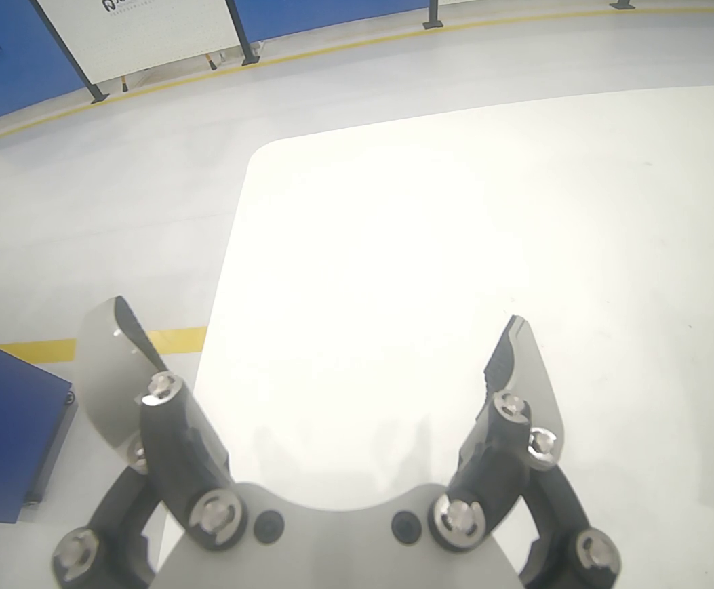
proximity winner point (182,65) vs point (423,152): point (423,152)
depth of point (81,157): 7.2 feet
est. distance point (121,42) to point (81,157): 3.6 feet
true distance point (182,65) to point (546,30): 9.8 feet
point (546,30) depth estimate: 7.2 feet
